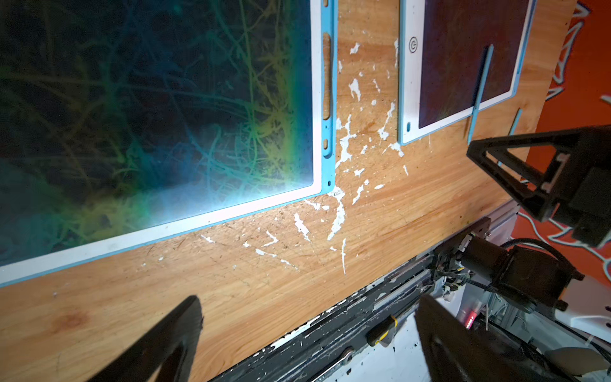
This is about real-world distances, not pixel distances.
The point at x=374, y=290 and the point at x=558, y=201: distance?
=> 227 millimeters
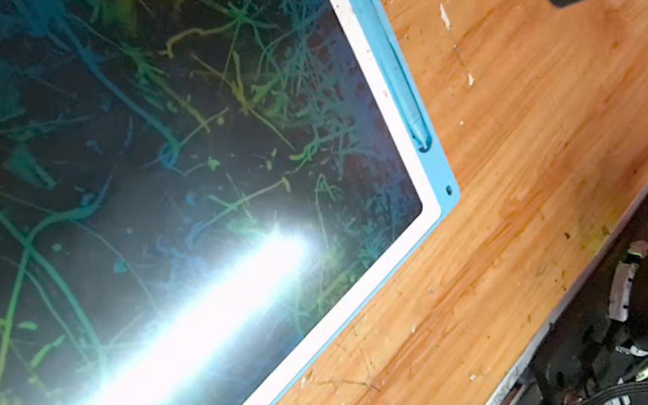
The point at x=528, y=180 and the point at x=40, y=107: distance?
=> 256 millimeters
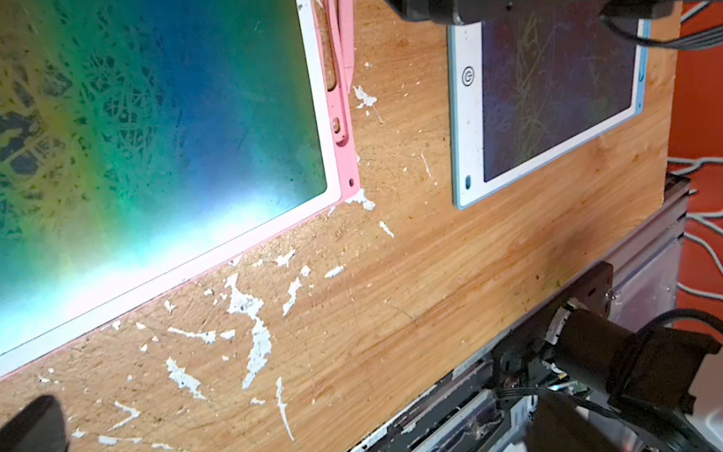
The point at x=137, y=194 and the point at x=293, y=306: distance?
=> 122 millimeters
